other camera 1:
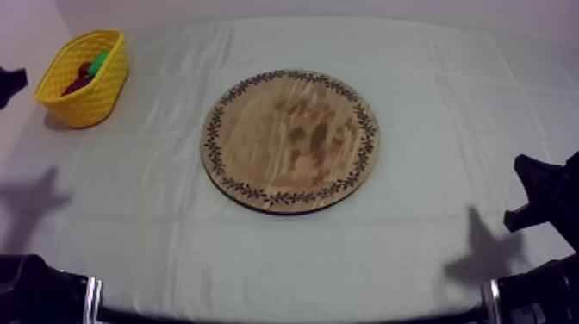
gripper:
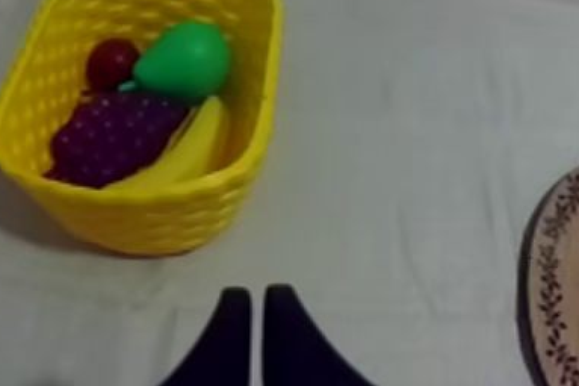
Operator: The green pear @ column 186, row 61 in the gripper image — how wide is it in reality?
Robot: 68mm
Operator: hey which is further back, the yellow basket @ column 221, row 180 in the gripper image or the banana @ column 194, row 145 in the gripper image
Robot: the banana
